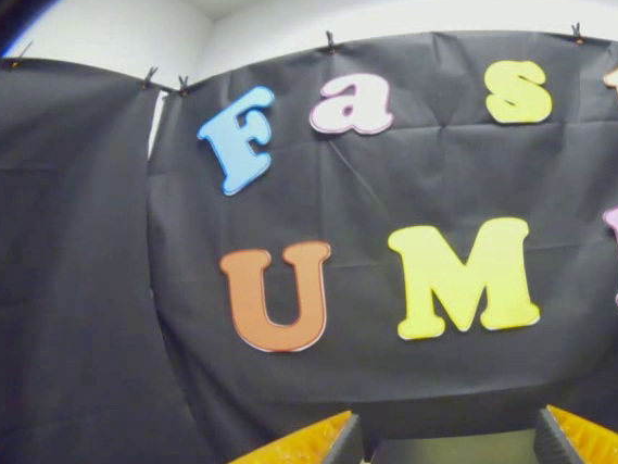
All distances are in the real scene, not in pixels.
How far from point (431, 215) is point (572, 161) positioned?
457 millimetres

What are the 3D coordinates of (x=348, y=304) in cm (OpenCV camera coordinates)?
(9.5, 20.7, 85.9)

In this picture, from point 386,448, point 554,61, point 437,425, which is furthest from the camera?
point 554,61

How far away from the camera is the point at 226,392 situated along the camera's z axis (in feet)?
2.981

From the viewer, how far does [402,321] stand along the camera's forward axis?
2.643 ft

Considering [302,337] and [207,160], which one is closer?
[302,337]

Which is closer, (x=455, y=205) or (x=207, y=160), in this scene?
(x=455, y=205)

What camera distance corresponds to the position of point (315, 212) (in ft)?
3.169

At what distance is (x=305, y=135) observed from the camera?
1052 millimetres

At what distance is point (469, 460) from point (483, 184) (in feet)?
2.488

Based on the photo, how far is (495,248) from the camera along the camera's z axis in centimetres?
78.4

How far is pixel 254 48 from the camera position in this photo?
1.312m

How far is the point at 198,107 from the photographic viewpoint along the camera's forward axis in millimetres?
1228

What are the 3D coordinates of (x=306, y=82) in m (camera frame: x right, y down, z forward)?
(-0.059, -0.588, 1.117)

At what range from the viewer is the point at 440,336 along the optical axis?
0.766m

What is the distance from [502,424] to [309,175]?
0.933 metres

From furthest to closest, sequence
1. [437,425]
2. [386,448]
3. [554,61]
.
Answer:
[554,61], [437,425], [386,448]

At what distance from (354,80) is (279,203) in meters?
0.515

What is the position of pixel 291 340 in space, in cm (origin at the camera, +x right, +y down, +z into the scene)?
(-5.9, 31.3, 87.5)

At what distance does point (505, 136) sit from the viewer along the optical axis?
840mm

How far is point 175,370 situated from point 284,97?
1033 millimetres

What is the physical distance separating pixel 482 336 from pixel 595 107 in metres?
0.910

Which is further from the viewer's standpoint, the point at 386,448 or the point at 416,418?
the point at 416,418
